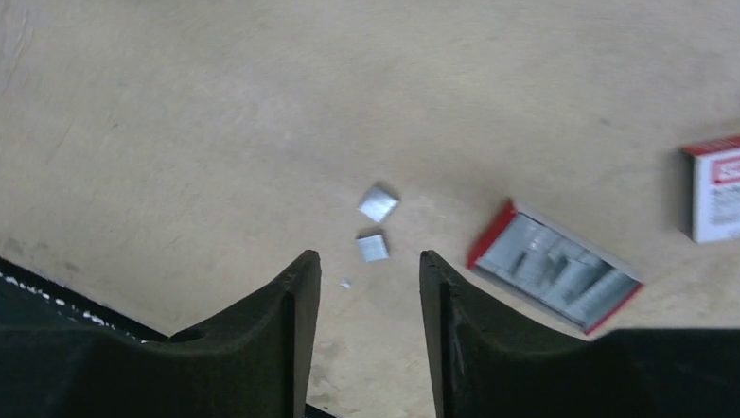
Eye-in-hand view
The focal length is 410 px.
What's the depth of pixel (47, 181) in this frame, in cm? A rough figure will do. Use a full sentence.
Relative to the camera, pixel (47, 181) sits at a depth of 22 centimeters.

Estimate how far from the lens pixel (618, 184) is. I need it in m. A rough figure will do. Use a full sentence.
Seen from the camera, pixel (618, 184) lies at a depth of 0.17 meters.

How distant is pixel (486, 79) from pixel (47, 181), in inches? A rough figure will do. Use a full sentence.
The distance separating pixel (47, 181) and pixel (486, 79) is roughly 9 inches.

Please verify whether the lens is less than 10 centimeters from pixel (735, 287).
No.

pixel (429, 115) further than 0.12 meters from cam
Yes.

